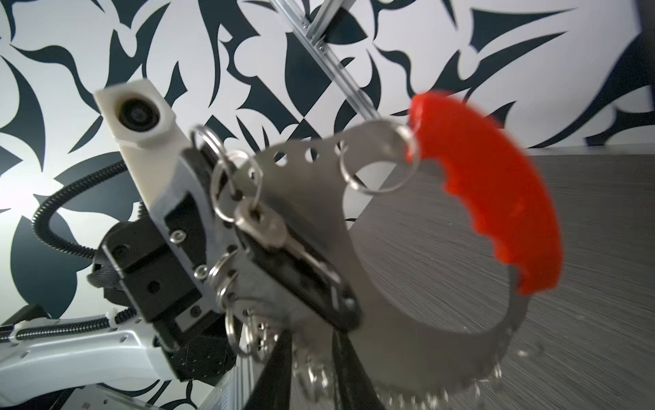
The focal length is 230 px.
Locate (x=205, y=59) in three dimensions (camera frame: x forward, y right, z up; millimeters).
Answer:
(554, -258, 335)

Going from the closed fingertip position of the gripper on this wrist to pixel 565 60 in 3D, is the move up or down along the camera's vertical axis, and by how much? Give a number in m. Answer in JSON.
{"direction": "up", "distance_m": 0.233}

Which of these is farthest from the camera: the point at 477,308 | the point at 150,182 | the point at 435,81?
the point at 435,81

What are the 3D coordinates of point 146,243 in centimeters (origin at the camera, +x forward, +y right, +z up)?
(12.4, -9.0, -1.8)

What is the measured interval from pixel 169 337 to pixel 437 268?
0.401m

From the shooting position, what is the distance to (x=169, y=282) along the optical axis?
12.6 cm

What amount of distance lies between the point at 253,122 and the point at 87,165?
383 millimetres

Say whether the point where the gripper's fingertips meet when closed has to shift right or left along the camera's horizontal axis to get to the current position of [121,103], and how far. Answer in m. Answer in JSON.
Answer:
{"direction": "left", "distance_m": 0.111}

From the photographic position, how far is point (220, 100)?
0.579 meters

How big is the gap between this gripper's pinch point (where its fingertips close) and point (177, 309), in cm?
8.2

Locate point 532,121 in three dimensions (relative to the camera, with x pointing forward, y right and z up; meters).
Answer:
(0.389, 0.374, 0.138)

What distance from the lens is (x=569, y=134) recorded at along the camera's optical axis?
0.363 m

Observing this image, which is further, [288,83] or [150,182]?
[288,83]

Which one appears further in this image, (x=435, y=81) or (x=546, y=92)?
(x=435, y=81)

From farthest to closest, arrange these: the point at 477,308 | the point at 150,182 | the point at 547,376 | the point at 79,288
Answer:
1. the point at 79,288
2. the point at 477,308
3. the point at 547,376
4. the point at 150,182

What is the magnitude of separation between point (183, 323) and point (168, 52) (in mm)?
622

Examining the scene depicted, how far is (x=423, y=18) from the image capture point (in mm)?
386

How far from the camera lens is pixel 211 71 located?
22.13 inches

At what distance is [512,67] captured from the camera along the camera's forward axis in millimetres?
352

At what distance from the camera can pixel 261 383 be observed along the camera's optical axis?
0.065 metres

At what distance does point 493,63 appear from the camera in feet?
1.199

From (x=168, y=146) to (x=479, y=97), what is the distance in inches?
20.18

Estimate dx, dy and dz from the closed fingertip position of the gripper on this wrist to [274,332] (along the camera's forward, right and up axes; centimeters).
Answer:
(0.1, -1.5, 0.2)

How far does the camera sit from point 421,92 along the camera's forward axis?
20.12 inches

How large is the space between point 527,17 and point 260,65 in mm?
522

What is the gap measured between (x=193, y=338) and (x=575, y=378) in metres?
0.344

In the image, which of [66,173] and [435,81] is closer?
[435,81]
